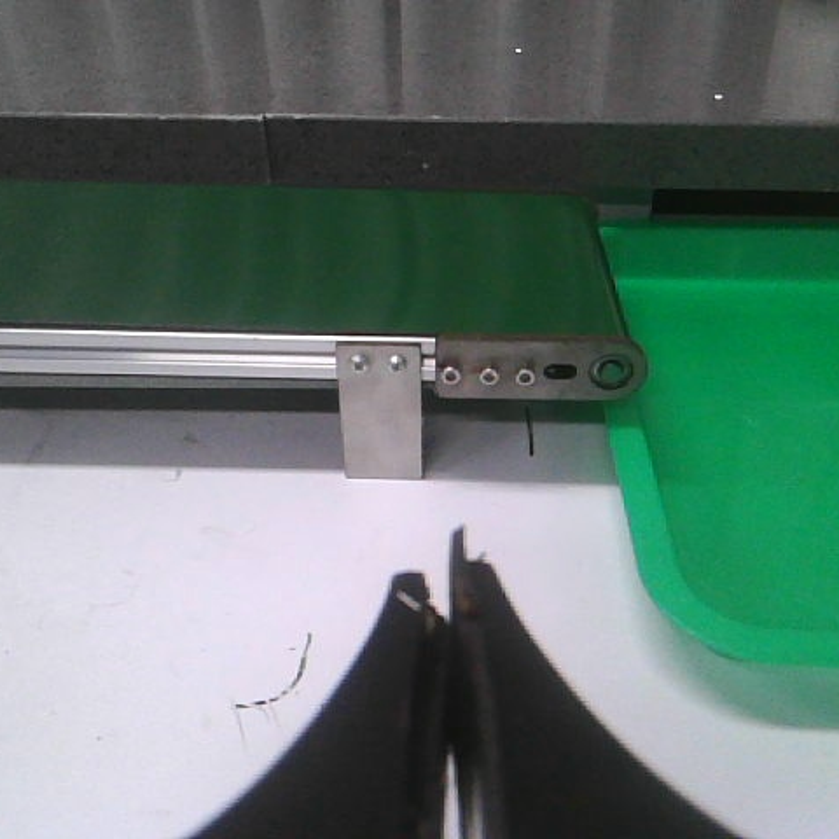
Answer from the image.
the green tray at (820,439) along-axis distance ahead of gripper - 27 centimeters.
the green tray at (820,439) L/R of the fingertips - Right.
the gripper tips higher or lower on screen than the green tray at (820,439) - Lower.
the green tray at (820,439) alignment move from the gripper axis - 17 centimeters right, 9 centimeters down.
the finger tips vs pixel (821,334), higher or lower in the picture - Lower.
